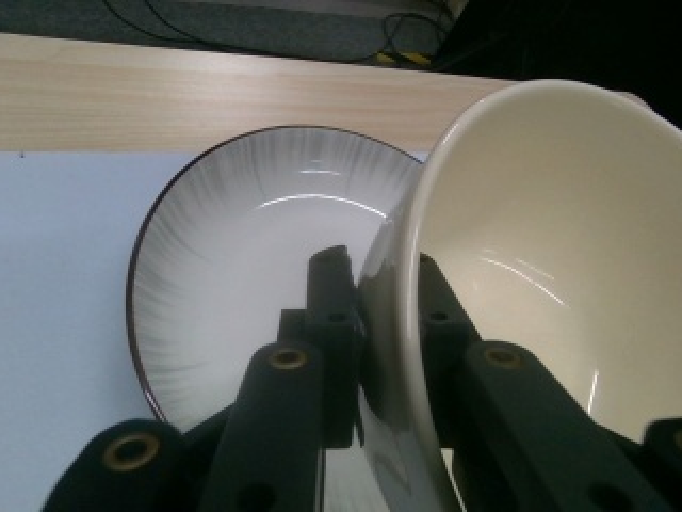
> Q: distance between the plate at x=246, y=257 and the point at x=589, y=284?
~13.3cm
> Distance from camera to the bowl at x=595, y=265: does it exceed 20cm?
no
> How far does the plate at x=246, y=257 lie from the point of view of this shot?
~20.4cm
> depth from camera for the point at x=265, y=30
~140.3cm
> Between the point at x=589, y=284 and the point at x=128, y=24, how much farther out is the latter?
~106.5cm
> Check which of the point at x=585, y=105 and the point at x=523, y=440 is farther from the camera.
the point at x=585, y=105
